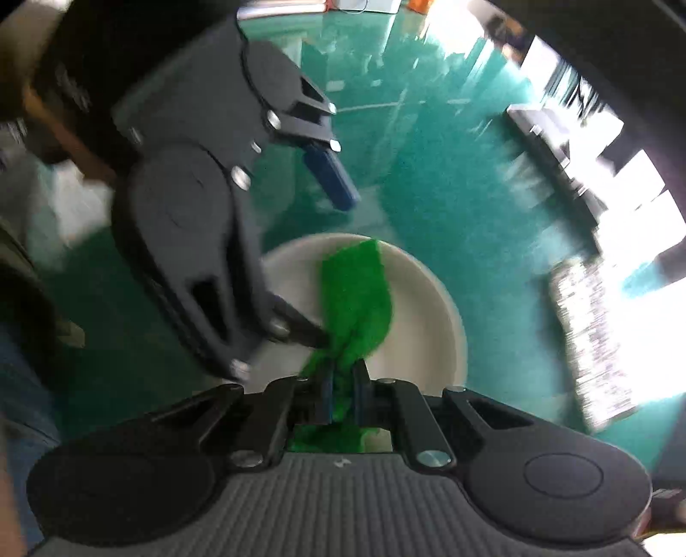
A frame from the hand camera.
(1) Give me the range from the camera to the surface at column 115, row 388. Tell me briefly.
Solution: Roughly 16.9 cm.
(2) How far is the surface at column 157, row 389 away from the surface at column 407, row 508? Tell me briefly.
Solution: Best guess: 18.6 cm.
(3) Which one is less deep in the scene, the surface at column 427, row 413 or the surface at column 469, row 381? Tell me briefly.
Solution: The surface at column 427, row 413 sits closer.
